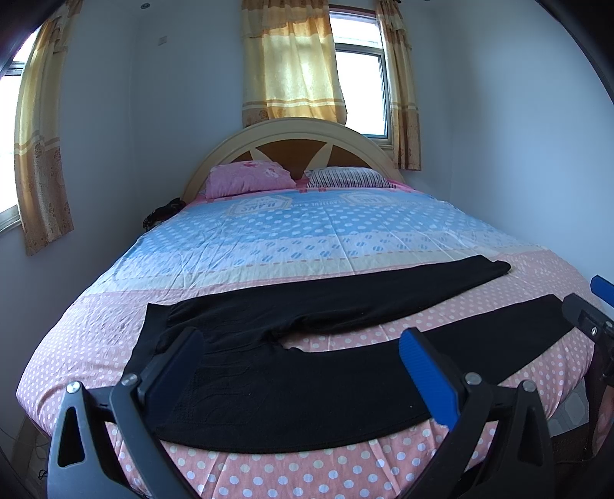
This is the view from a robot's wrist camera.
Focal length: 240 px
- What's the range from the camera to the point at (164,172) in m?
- I'd say 1.75 m.
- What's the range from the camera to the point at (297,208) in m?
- I'd say 1.06 m.
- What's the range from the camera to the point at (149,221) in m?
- I'd say 1.49 m.
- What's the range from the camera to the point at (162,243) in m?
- I'd say 0.77 m.
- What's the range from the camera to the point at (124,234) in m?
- I'd say 1.54 m.
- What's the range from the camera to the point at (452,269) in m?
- I'd say 0.49 m.
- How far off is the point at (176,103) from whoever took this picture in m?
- 1.50 m or so.
